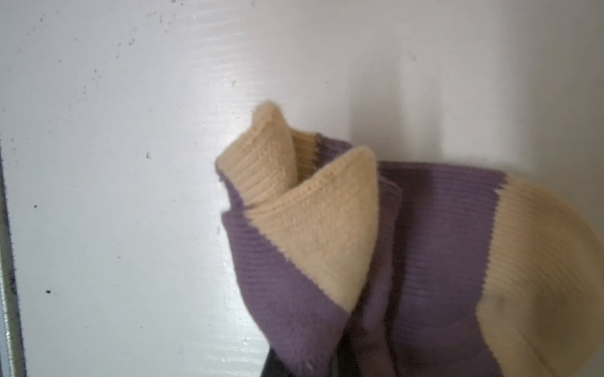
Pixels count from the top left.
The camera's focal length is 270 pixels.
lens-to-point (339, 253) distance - 7cm
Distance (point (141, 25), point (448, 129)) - 14cm
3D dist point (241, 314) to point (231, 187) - 8cm
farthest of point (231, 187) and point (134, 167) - point (134, 167)
